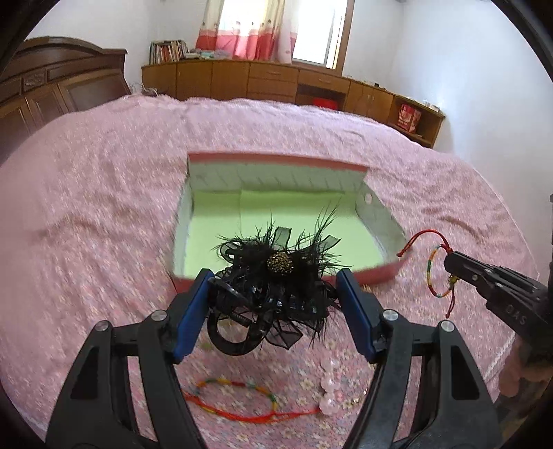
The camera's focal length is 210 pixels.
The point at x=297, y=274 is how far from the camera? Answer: 4.1 inches.
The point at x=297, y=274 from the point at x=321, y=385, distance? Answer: 5.0 inches.
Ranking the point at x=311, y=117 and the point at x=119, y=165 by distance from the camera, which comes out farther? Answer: The point at x=311, y=117.
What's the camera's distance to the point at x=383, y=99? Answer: 71.4 inches.
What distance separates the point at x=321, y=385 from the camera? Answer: 5.6 inches.
